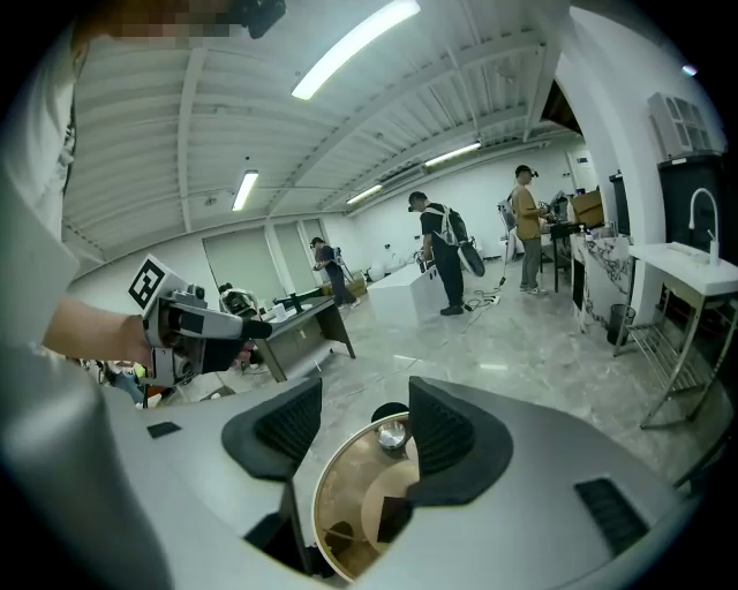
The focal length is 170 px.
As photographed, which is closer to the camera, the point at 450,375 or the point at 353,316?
the point at 450,375

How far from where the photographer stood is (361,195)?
4.364 meters

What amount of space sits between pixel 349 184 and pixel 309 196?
3.539ft

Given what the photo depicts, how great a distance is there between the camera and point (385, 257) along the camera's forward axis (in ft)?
19.474

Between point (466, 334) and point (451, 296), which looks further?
point (451, 296)

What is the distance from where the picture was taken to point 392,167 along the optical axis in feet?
11.021

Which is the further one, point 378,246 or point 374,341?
point 378,246

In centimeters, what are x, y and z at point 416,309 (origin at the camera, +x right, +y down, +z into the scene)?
(62.8, 21.8, 211.8)

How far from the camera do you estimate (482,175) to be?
344.5 cm

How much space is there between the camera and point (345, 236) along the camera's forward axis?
5663 millimetres

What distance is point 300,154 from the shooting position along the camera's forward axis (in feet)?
7.508

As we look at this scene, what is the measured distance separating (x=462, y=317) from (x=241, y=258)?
462.7 cm

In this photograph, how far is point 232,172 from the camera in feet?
6.308

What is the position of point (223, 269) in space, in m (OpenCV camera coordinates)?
(-3.233, -0.516, 3.290)

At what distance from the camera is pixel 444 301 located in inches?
105.67

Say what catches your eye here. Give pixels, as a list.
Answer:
- dark container (392, 515)
- glass bowl (392, 435)

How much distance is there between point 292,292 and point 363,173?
349.6 centimetres

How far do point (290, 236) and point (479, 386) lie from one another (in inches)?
203.03
